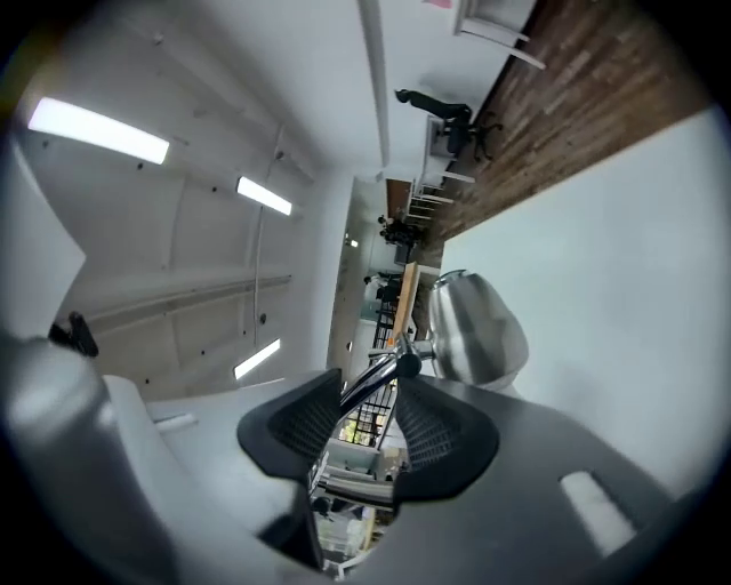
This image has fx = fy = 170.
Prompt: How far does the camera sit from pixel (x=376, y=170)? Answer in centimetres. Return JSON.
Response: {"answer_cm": 342.4}

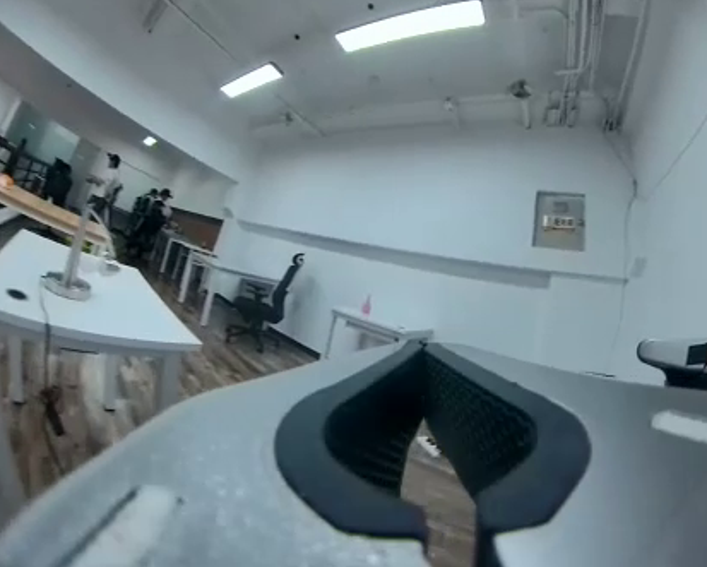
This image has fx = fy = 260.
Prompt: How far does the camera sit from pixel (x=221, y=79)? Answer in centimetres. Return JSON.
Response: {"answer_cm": 321.9}

